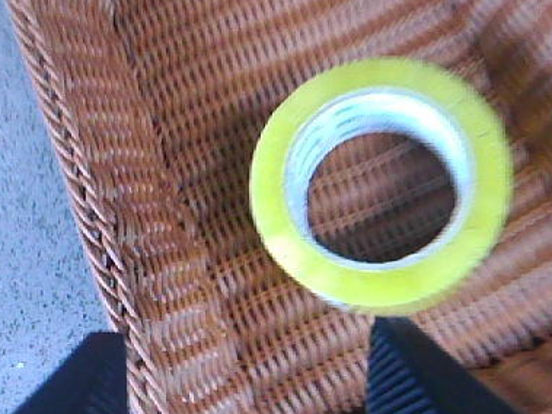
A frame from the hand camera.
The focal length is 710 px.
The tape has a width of 11.3 cm.
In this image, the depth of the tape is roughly 31.7 cm.
